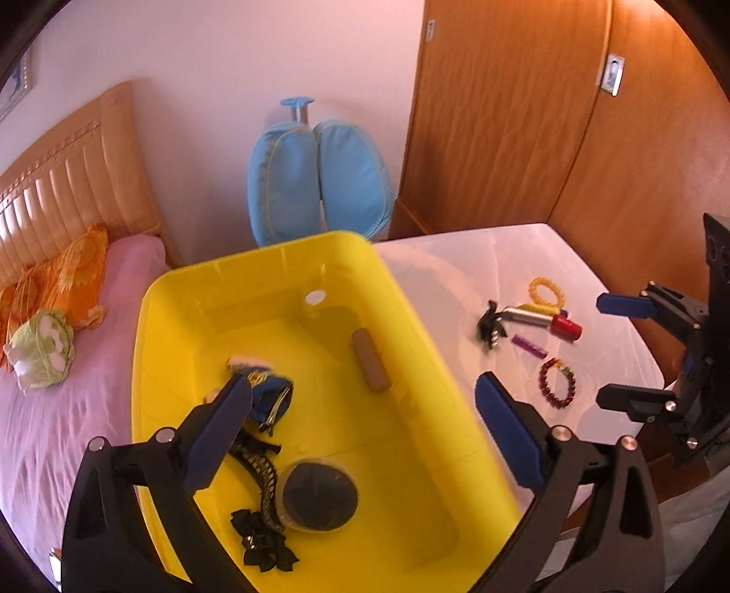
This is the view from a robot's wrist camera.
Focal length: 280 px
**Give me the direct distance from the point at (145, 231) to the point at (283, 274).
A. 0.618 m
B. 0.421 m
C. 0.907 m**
C. 0.907 m

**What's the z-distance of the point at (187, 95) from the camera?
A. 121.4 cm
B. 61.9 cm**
B. 61.9 cm

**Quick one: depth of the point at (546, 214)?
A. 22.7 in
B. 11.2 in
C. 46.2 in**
A. 22.7 in

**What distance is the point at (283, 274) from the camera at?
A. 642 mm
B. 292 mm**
B. 292 mm

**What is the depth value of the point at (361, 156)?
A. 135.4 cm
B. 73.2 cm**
B. 73.2 cm

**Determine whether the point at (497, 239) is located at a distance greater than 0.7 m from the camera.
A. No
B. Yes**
A. No

